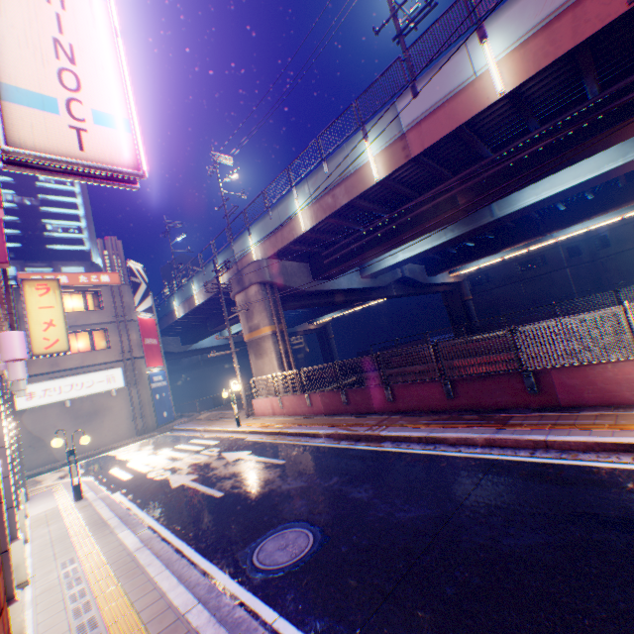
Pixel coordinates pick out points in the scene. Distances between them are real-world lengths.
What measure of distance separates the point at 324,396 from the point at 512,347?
8.10m

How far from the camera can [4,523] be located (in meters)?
3.94

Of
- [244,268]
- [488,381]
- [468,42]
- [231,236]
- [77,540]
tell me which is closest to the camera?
[77,540]

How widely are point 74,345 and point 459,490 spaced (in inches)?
1035

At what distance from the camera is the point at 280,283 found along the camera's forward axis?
20.2 meters

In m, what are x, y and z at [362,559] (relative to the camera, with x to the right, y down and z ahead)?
(0.66, 3.53, 4.62)

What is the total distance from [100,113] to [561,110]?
1498 centimetres

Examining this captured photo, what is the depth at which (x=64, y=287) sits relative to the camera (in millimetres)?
22750

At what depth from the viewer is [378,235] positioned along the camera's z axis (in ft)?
58.0

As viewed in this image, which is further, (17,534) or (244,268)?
(244,268)

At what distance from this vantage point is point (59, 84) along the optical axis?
377cm

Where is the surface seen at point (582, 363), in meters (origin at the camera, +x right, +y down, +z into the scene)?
(6.26, 1.08, 7.46)

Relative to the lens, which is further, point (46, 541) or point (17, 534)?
point (46, 541)

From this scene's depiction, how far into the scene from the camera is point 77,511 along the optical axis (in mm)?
9273

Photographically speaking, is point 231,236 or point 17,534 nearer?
point 17,534

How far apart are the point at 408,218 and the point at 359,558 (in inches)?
589

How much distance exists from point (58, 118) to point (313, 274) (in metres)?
18.7

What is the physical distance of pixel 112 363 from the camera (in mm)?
23562

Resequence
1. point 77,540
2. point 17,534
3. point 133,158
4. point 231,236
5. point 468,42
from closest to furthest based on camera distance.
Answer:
1. point 133,158
2. point 17,534
3. point 77,540
4. point 468,42
5. point 231,236

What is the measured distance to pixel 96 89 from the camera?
4.04m

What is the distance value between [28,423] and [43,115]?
23.9 m

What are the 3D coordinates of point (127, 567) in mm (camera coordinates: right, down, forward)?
(-3340, 4405, 5582)

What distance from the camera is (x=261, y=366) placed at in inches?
810
